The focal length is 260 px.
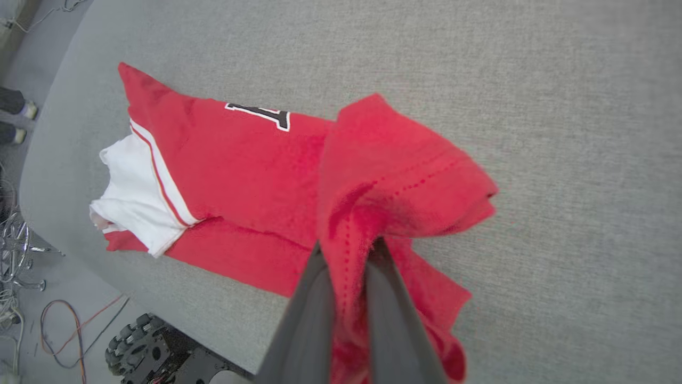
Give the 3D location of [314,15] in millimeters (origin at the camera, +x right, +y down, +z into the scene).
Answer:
(-20, -140, 207)

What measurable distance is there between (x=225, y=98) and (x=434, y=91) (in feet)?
0.559

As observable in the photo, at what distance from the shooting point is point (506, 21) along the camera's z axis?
157mm

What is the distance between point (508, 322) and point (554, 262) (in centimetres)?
3.9

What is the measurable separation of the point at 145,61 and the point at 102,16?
220 millimetres

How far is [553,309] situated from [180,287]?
10.57 inches

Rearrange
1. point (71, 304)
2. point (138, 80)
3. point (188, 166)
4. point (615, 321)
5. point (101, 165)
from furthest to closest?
point (71, 304) > point (101, 165) > point (138, 80) > point (188, 166) > point (615, 321)

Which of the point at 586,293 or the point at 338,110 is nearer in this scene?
the point at 586,293

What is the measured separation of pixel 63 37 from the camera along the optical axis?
4.541 ft

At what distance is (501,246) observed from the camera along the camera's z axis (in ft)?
0.457

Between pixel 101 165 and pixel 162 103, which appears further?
pixel 101 165

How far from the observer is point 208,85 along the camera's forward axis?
0.786ft

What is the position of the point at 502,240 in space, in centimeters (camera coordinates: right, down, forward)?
(8.7, 2.7, 13.9)

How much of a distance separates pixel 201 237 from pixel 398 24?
0.221 meters

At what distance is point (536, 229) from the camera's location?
0.134 meters

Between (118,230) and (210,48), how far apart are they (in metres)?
0.201

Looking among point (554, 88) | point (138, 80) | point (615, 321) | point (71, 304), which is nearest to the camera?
point (615, 321)

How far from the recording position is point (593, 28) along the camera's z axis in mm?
139

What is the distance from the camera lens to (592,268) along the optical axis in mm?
123

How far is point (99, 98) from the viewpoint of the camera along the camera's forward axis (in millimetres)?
330

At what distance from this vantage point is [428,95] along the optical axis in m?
0.166

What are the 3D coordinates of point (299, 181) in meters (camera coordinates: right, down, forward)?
(-0.028, -0.006, 0.184)

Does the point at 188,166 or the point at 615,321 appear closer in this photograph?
the point at 615,321
